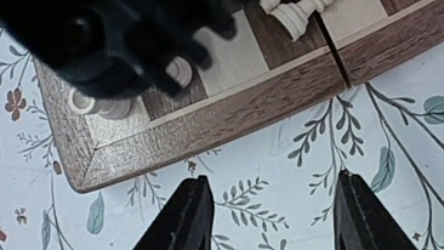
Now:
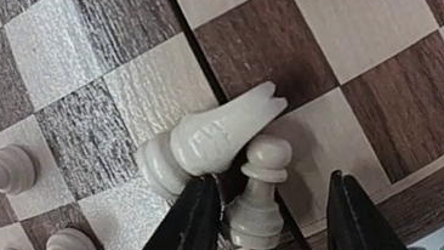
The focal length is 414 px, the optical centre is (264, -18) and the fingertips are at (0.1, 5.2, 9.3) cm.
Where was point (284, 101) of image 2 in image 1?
out of view
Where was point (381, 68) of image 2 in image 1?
out of view
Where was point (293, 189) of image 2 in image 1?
[330, 15]
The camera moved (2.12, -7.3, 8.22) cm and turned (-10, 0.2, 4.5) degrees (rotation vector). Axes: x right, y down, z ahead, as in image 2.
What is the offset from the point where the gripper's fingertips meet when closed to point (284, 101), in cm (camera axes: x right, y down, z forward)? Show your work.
Match in image 1: out of view, so can't triangulate
Estimated depth ≈ 9.4 cm
Right of the camera = (x − centre x) × depth / focal length = (284 − 264) × 9.4 / 414 = 0.5 cm
Down from the camera = (y − centre y) × depth / focal length = (101 − (-18)) × 9.4 / 414 = 2.7 cm
From the fingertips = (right, down, depth) − fingertips = (0.5, 2.7, 9.4) − (0.1, 5.2, 9.3) = (0.4, -2.5, 0.1) cm
If I closed now, would that point be between the fingertips? no
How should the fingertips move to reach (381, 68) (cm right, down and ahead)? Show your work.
Match in image 1: out of view, so can't triangulate
Estimated depth ≈ 10.0 cm
Right of the camera = (x − centre x) × depth / focal length = (381 − 264) × 10.0 / 414 = 2.8 cm
Down from the camera = (y − centre y) × depth / focal length = (68 − (-18)) × 10.0 / 414 = 2.1 cm
From the fingertips = (right, down, depth) − fingertips = (2.8, 2.1, 10.0) − (0.1, 5.2, 9.3) = (2.7, -3.1, 0.7) cm
If I closed now, would that point be between the fingertips? no
